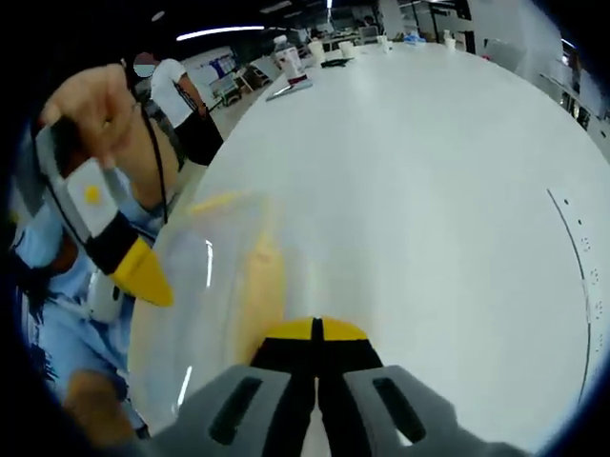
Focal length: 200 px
Prompt: the spot at (416, 311) vs the spot at (251, 268), which is further away
Reply in plain English.
Response: The spot at (251, 268), I'd say.

Prompt: Checking: how far is the spot at (406, 171) from the spot at (251, 268)? Answer in cm. Reply in plain English.
Response: About 19.5 cm, straight-line.

Prompt: Give me the depth of the spot at (235, 90). Answer in cm. Reply in plain English.
Response: The depth is 377.8 cm.

Prompt: So how far is the spot at (416, 311) from the spot at (169, 276)? Answer in cm. Reply in plain English.
Response: That's roughly 30.6 cm.

Prompt: Camera distance of the spot at (406, 171)? Answer in cm. Reply in plain English.
Response: Looks like 19.7 cm.

Prompt: I'd like the distance from the camera to the spot at (169, 276). Answer in cm. Reply in plain English.
Response: Looks like 23.0 cm.

